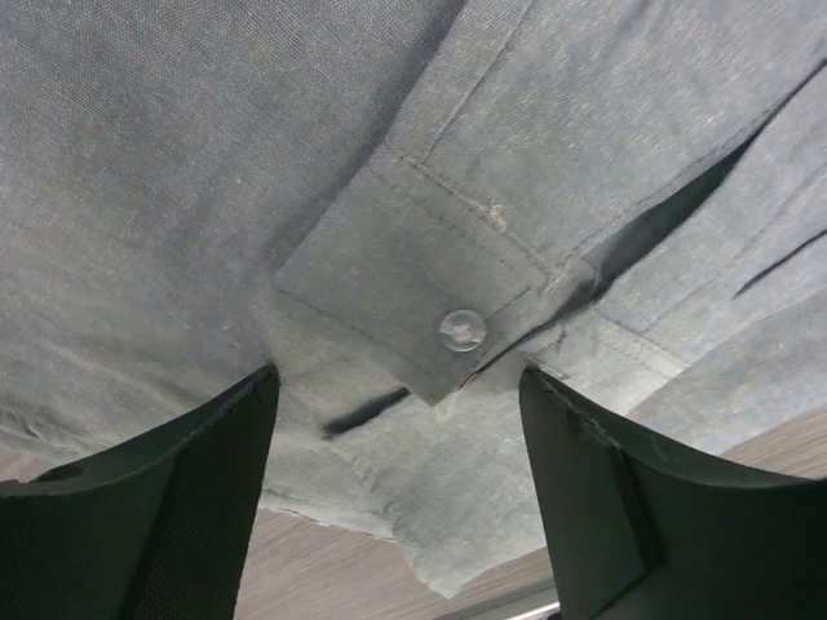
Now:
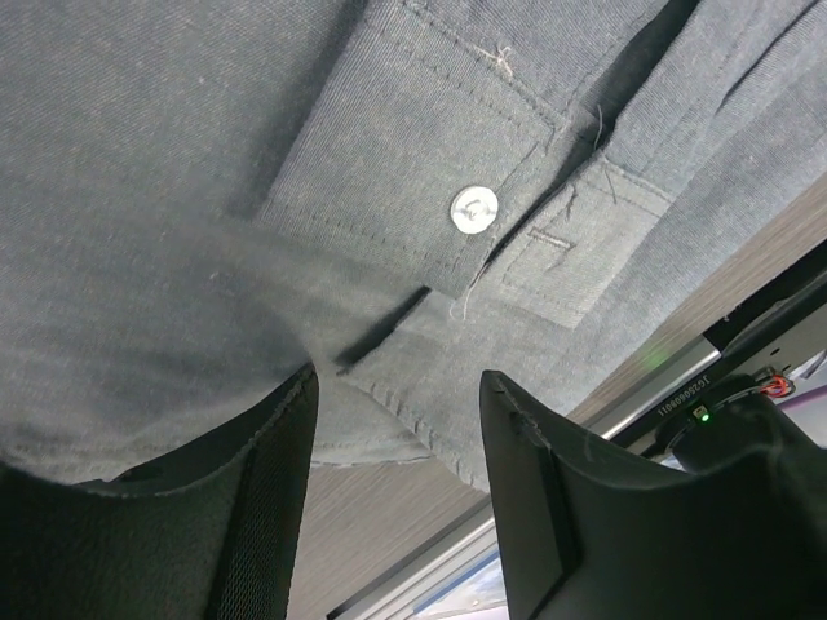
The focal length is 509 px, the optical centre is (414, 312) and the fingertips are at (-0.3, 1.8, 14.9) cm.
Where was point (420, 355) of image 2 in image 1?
[404, 442]
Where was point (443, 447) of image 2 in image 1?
[406, 537]
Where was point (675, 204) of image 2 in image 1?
[690, 369]
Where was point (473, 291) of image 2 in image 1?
[460, 399]
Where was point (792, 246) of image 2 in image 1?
out of view
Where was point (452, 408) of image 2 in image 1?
[425, 502]
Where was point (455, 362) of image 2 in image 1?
[437, 459]
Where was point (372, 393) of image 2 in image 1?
[352, 464]
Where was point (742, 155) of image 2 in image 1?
[771, 340]
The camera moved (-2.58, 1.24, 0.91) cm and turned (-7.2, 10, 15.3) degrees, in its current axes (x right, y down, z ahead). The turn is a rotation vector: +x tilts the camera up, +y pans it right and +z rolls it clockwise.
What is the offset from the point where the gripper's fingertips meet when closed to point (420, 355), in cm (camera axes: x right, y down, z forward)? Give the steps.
Match in image 1: (404, 442)
Lens distortion: small
Without the rotation = (404, 442) rotated by (7.2, -10, -15.3) degrees = (342, 387)
Parallax in x = 342 - 420 = -78 px
Pixels from centre = 342 - 414 = -72 px
Depth = (focal length × move right - pixels from centre × move ahead) / parallax = (509 × (-2.58) - (-72) × 0.91) / (-78) = (-1313.22 - (-65.52)) / (-78) = -1247.7 / (-78) = 16.0 cm
Right of the camera = (x - centre x) × depth / focal length = (420 - 414) × 16.0 / 509 = 0.2 cm
Down from the camera = (y - centre y) × depth / focal length = (355 - 312) × 16.0 / 509 = 1.4 cm
Offset = (right, down, depth) - fingertips = (0.2, 1.4, 16.0) - (-0.3, 1.8, 14.9) = (0.5, -0.4, 1.1) cm
Would the fingertips close on that exact spot? maybe
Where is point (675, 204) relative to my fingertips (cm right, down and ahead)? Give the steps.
Match in image 1: (690, 369)
Lens distortion: small
Without the rotation = (690, 369) rotated by (7.2, -10, -15.3) degrees = (582, 245)
Parallax in x = 582 - 675 = -93 px
Pixels from centre = 582 - 414 = 168 px
Depth = (focal length × move right - pixels from centre × move ahead) / parallax = (509 × (-2.58) - 168 × 0.91) / (-93) = (-1313.22 - 152.88) / (-93) = -1466.1 / (-93) = 15.8 cm
Right of the camera = (x - centre x) × depth / focal length = (675 - 414) × 15.8 / 509 = 8.1 cm
Down from the camera = (y - centre y) × depth / focal length = (204 - 312) × 15.8 / 509 = -3.4 cm
Offset = (right, down, depth) - fingertips = (8.1, -3.4, 15.8) - (-0.3, 1.8, 14.9) = (8.4, -5.2, 0.9) cm
Would the fingertips close on that exact spot? no
